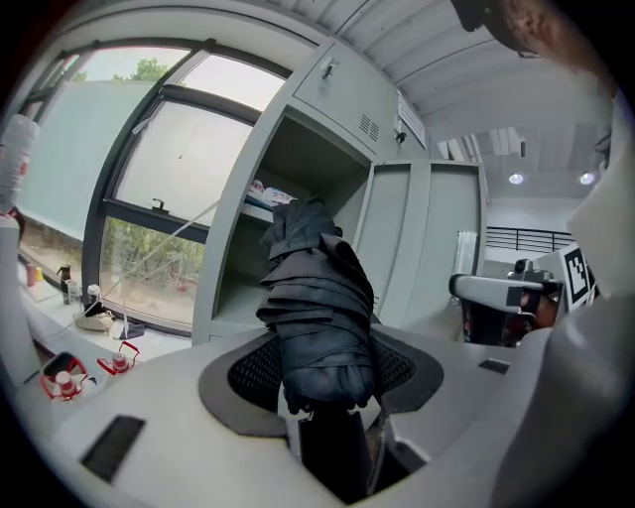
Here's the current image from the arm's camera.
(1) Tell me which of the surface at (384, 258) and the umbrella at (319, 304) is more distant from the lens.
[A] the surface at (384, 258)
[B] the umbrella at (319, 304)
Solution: A
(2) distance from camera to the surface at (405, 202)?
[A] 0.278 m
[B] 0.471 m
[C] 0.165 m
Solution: A
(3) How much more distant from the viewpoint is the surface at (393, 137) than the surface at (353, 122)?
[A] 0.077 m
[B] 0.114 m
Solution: A
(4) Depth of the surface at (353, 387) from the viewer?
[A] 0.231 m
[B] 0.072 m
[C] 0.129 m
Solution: B
